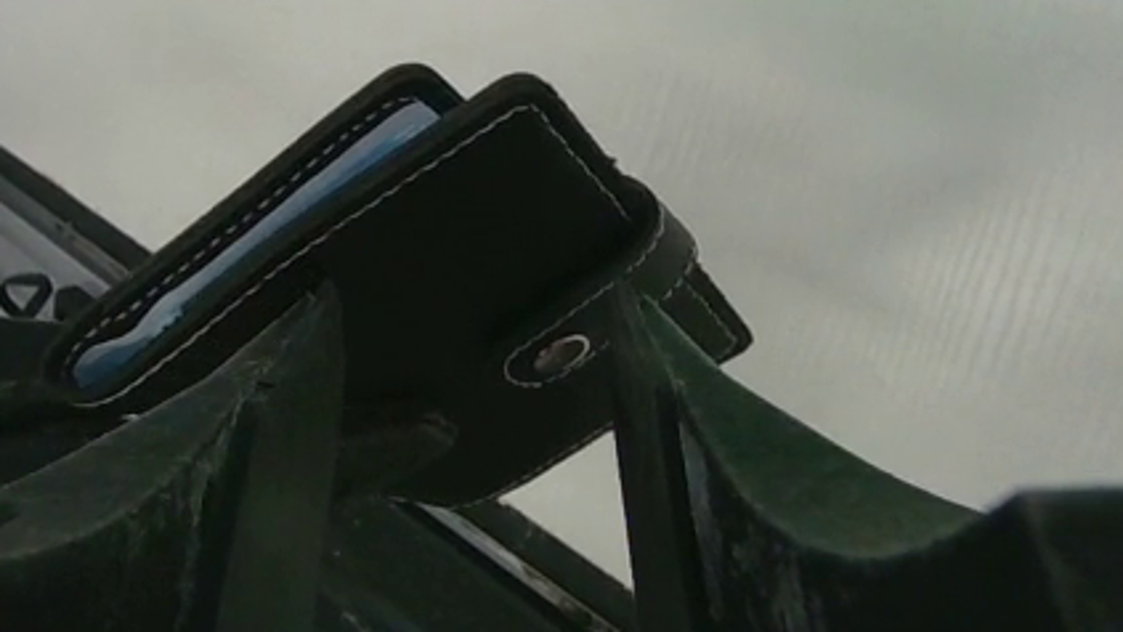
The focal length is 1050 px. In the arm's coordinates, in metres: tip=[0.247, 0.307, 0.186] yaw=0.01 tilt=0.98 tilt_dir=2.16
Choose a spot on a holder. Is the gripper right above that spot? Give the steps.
Holder: at (431, 256)
Going straight down, the gripper lands at: (526, 303)
Gap right in the picture: about -0.005 m
Gap up in the picture: about 0.009 m
Picture right, in the arm's axes = (cos(yaw), sin(yaw)) = (cos(0.01), sin(0.01)) = (1.000, 0.010)
Picture up, in the arm's axes = (-sin(yaw), cos(yaw)) = (-0.010, 1.000)
Move = gap right * picture right + gap up * picture up = -0.005 * (1.000, 0.010) + 0.009 * (-0.010, 1.000) = (-0.005, 0.009) m
Goal = tip + move = (0.247, 0.307) + (-0.005, 0.009) = (0.242, 0.316) m
Distance to move = sqrt((-0.005)^2 + 0.009^2) = 0.010 m
Lined up (within 0.02 m)? 0.010 < 0.02, so yes
